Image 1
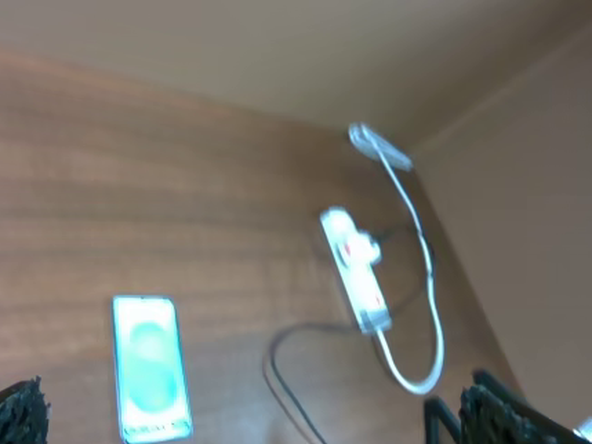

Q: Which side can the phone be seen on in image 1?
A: left
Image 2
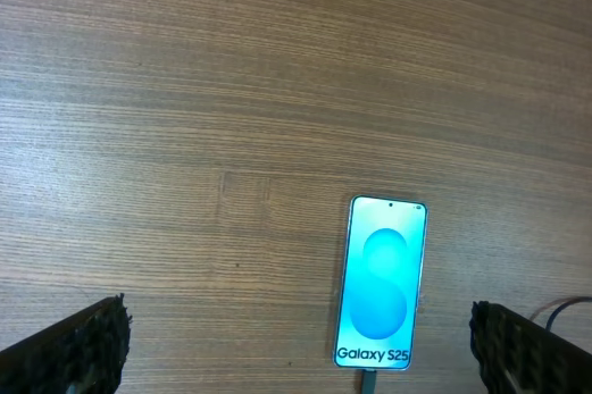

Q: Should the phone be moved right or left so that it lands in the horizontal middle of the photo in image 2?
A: left
